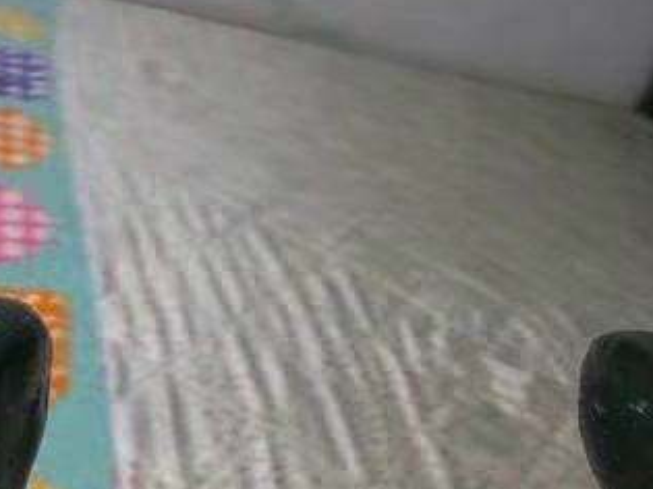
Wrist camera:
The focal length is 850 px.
Pick the farther one: pixel [241, 98] or pixel [513, 442].

Pixel [241, 98].

Looking at this photo, what's the depth of pixel [527, 386]? A rough figure will do. Say it as you would aloud.

Seventy-nine centimetres.

How far does pixel [438, 347] lie from the point of view of this shot? A rough figure will do. Say it as you would aloud.

Eighty centimetres.

Tell me how far into the scene pixel [280, 483] sits, measured from the camera. A rough figure will do. Say it as you would aloud.

Fifty-eight centimetres.

Next, the distance between pixel [523, 415] and pixel [513, 442]. A rough figure will do. Say it as you would aloud.

Five centimetres.

From where this photo was taken, how far away is pixel [651, 419]? A rough figure will do. Say it as you would aloud.

Nine centimetres.

How distant is pixel [651, 419] from pixel [280, 483]? A rough figure will do. Say it as you would aloud.

Fifty-two centimetres.

